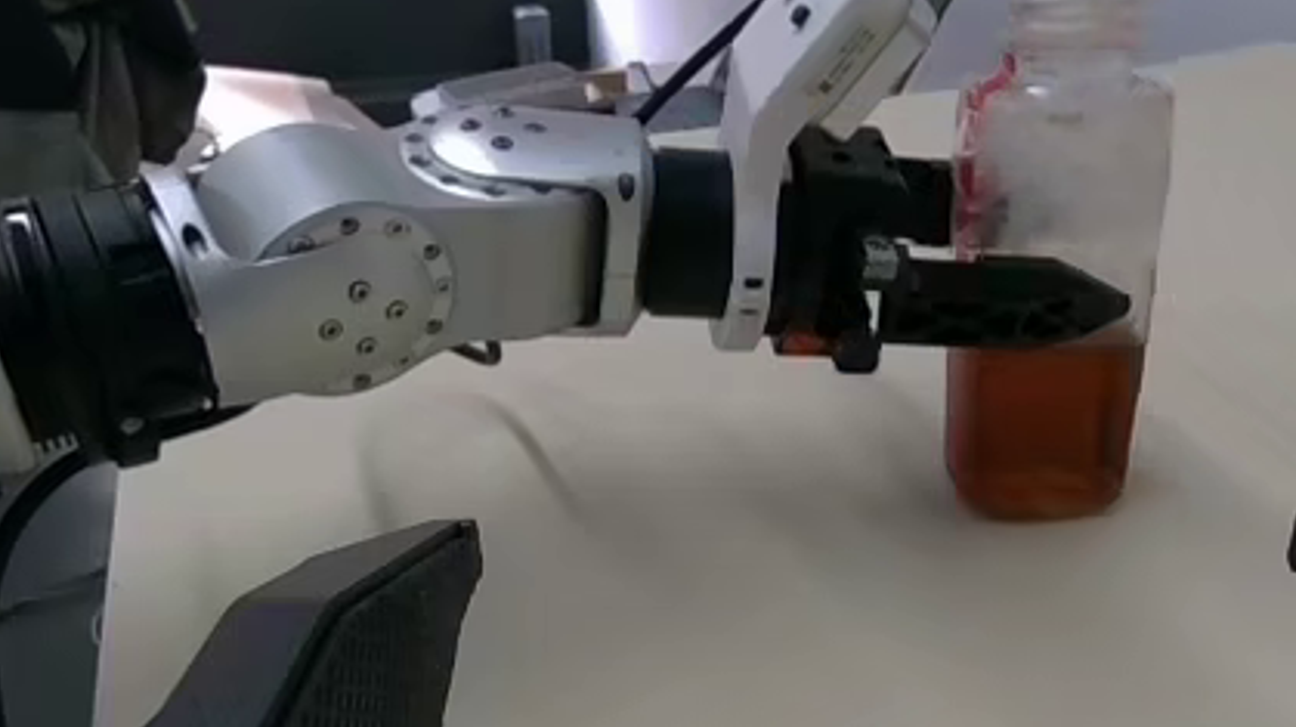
Q: To drag the bottle located at 1068,134 toward the centre of the photo, which way should it be pulled, left or right?
A: left
Q: Would a small pan to the left move the bottle located at 1068,134 closer to the edge of the picture?
A: yes
